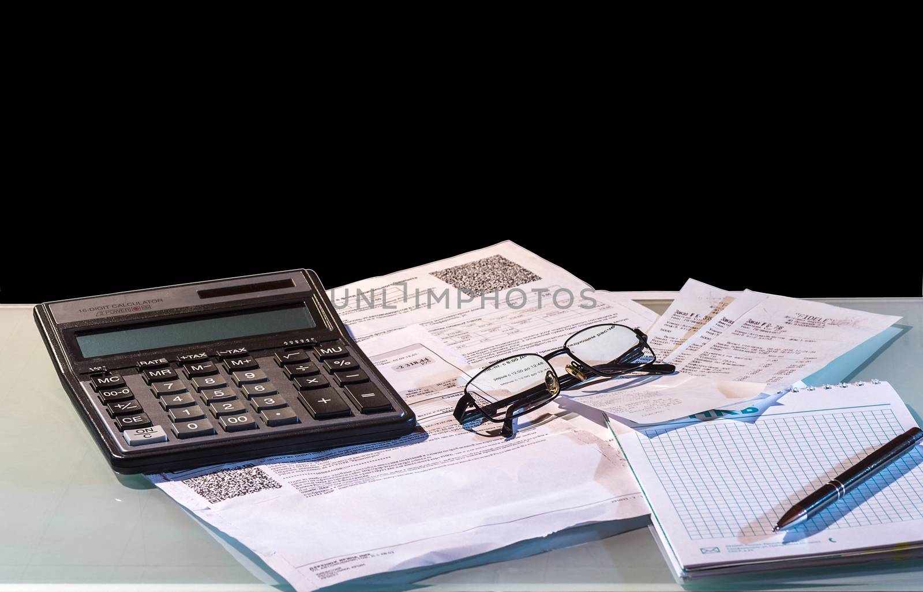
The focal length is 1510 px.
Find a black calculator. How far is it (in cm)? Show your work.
Position in the image: (217, 372)
Edges: (48, 352), (400, 396)
Span in pixels = sqrt((400 - 48)**2 + (396 - 352)**2) = 355 px
True span ~ 18.7 cm
Depth = focal length * true span / span in pixels = 1510 * 18.7 / 355 = 79.5 cm
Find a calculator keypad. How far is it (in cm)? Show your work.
Position in the image: (235, 393)
Edges: (99, 401), (373, 384)
Span in pixels = sqrt((373 - 99)**2 + (401 - 384)**2) = 275 px
True span ~ 14.2 cm
Depth = focal length * true span / span in pixels = 1510 * 14.2 / 275 = 78.0 cm
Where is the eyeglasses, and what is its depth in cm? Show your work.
Position in the image: (542, 379)
Edges: (455, 408), (645, 342)
Span in pixels = sqrt((645 - 455)**2 + (408 - 342)**2) = 201 px
True span ~ 11.2 cm
Depth = focal length * true span / span in pixels = 1510 * 11.2 / 201 = 84.1 cm
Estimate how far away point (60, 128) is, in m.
1.073
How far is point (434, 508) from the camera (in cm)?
70.9
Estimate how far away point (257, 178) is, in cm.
112.5
